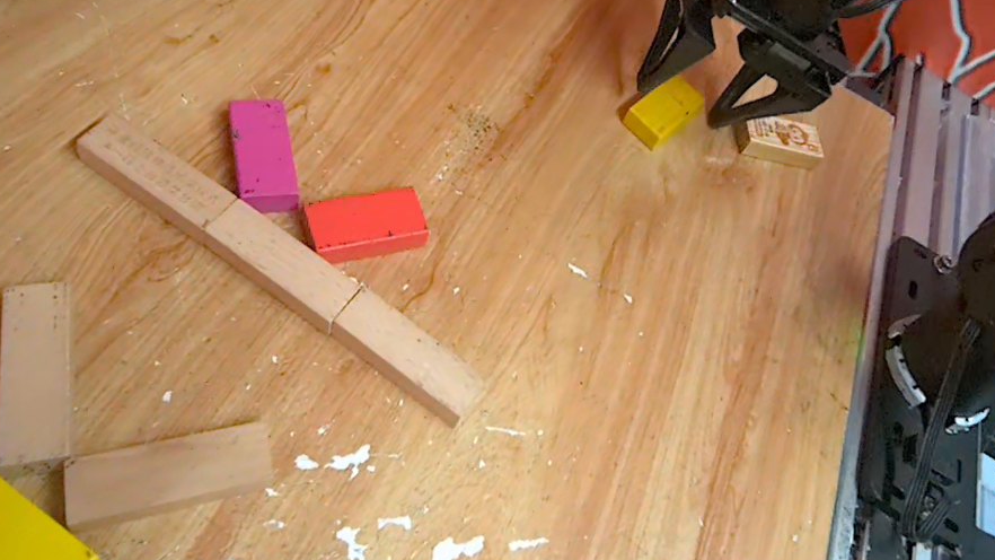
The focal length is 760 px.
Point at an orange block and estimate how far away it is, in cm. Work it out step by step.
Pixel: (377, 222)
Endpoints: (312, 235), (423, 214)
Apparent size = sqrt((423 - 312)^2 + (235 - 214)^2) = 113 px
Actual size: about 5.9 cm
Depth = focal length * actual size / apparent size = 760 * 5.9 / 113 = 39.7 cm
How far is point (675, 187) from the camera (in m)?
0.505
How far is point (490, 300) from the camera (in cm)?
41.5
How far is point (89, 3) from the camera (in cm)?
42.9
